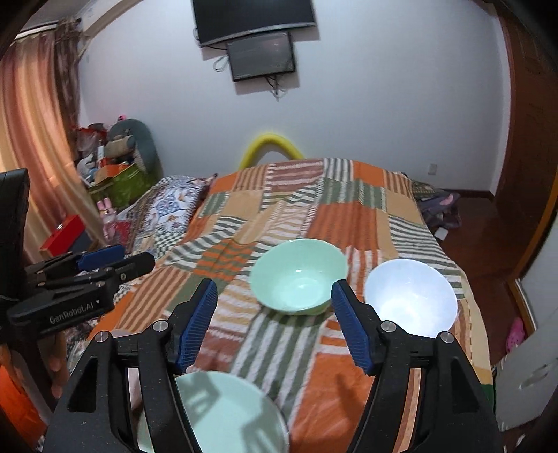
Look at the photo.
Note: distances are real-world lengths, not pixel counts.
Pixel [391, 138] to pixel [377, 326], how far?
156.0 cm

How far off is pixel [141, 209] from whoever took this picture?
80.2 cm

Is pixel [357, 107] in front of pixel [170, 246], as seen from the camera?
no

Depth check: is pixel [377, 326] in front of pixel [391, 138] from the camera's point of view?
yes

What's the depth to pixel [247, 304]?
34.3 cm

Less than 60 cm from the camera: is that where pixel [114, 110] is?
no

